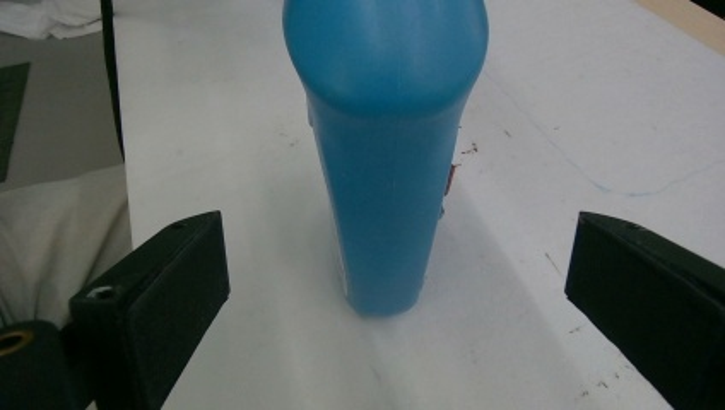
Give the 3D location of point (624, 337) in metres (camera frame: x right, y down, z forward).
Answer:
(0.056, 0.028, 0.079)

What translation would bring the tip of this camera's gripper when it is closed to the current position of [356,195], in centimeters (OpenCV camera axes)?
(-1.0, -0.9, 0.2)

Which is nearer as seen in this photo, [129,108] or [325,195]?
[325,195]

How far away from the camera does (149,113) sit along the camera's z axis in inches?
12.12

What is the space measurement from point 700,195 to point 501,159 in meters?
0.131

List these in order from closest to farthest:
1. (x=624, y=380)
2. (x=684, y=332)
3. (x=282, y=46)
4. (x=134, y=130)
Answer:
1. (x=684, y=332)
2. (x=624, y=380)
3. (x=134, y=130)
4. (x=282, y=46)

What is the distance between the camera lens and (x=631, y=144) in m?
0.275

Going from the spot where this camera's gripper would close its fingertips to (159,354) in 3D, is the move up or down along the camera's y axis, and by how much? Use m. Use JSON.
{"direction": "down", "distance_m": 0.020}

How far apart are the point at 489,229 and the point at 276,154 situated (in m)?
0.161

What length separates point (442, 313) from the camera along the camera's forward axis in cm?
21.1

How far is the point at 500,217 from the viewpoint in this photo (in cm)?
24.4

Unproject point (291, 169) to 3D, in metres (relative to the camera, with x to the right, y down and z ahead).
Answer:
(-0.051, -0.025, 0.270)

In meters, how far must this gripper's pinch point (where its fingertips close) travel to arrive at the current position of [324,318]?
0.119

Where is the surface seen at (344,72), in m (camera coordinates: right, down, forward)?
(-0.004, -0.029, 0.081)

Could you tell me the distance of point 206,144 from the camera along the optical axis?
0.287 meters

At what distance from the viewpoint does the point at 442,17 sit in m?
0.079

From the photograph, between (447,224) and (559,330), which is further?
(447,224)

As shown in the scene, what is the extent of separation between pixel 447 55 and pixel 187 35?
0.372 m

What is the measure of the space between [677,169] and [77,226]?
1.814ft

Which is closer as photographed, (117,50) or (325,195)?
(325,195)

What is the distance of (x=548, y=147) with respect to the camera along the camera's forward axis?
0.275 meters

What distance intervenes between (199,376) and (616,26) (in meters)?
0.454

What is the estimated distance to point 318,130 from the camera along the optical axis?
3.90 inches

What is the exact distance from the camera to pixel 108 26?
394 mm

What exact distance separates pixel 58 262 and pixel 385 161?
0.440 m

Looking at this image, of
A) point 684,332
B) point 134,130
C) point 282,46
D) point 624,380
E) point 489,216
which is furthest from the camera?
point 282,46

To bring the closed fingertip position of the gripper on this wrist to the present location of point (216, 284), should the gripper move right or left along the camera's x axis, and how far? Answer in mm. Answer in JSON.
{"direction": "left", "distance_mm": 44}
